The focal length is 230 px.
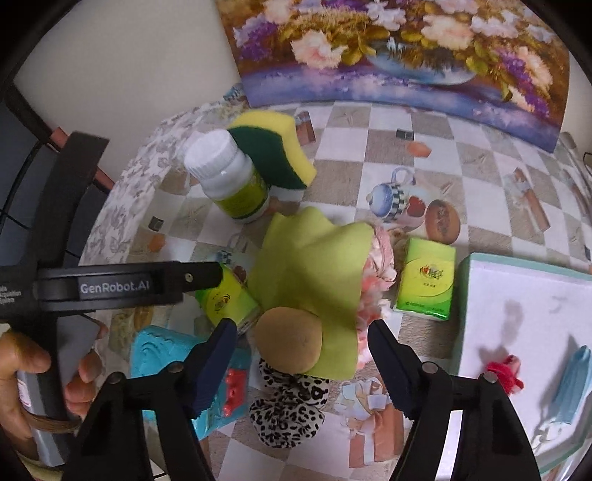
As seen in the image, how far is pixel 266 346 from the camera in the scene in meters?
0.153

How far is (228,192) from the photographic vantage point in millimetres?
201

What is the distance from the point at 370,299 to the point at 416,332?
0.243 ft

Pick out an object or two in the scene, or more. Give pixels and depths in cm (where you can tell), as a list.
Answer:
- blue mask [570, 385]
- tan round puff [289, 340]: 14.8 cm
- flower painting [400, 51]
- leopard scrunchie [289, 407]: 14.2 cm
- red bow [503, 374]
- green cloth [315, 273]: 14.9 cm

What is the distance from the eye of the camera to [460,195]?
0.198 metres

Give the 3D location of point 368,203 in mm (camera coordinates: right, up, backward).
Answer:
(72, 60, -226)

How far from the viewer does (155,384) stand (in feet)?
0.203

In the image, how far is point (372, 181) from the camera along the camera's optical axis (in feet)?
0.767

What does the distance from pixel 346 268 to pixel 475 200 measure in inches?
7.23

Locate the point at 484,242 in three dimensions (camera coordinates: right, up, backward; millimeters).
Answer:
(188, 19, -175)

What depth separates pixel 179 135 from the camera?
1.346 ft

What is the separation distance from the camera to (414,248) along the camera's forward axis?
17.5cm

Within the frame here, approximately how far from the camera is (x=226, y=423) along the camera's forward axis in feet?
0.476

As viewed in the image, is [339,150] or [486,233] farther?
[339,150]

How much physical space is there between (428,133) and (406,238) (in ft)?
0.566

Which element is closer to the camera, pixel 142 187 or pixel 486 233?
pixel 486 233

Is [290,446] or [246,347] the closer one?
[290,446]

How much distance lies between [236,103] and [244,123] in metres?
0.292
